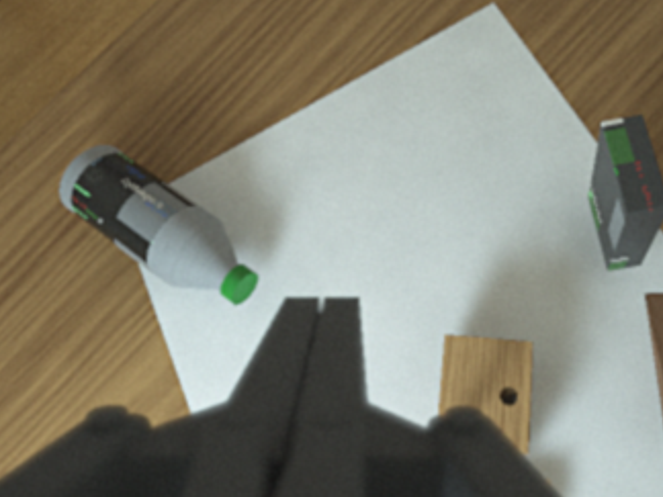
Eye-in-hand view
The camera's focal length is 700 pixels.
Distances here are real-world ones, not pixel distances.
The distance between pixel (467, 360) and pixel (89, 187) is 33.6 centimeters.
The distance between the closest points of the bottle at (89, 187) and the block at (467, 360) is 15.8 centimeters.
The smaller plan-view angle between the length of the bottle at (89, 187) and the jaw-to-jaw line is 35°.
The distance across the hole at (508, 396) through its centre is 1.2 centimeters.
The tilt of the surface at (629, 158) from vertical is 90°.
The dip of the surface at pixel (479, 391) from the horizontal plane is 0°.
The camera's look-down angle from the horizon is 67°.
